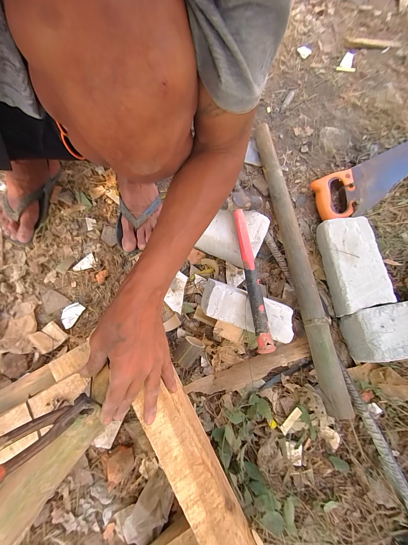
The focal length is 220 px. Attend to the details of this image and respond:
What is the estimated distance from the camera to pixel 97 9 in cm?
12.2

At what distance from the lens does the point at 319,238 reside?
1.773ft

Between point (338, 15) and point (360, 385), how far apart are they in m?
1.201

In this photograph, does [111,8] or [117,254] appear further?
[117,254]

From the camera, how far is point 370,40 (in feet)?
2.466

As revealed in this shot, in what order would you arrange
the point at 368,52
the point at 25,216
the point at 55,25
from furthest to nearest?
the point at 368,52, the point at 25,216, the point at 55,25

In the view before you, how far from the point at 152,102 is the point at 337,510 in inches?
26.69

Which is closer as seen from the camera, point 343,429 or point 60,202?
point 343,429

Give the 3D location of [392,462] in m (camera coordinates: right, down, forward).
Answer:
(0.350, 0.352, 0.407)

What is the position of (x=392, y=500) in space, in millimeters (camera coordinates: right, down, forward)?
(348, 421, 407)

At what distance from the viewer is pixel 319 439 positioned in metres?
0.458

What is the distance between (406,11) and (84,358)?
58.01 inches

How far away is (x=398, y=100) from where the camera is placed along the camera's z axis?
643 millimetres

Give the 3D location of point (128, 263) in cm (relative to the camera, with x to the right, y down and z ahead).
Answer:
(-18.6, -2.2, 54.1)

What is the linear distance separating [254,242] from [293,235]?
4.34 inches

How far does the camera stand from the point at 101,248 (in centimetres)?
55.2

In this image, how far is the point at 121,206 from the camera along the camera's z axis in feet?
1.717

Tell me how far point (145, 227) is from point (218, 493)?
0.500 metres

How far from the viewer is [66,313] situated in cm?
51.3

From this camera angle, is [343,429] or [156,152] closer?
[156,152]

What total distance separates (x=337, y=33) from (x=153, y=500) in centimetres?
139.5

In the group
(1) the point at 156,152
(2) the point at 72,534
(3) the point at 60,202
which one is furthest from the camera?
(3) the point at 60,202

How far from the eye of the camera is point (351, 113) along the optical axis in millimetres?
639
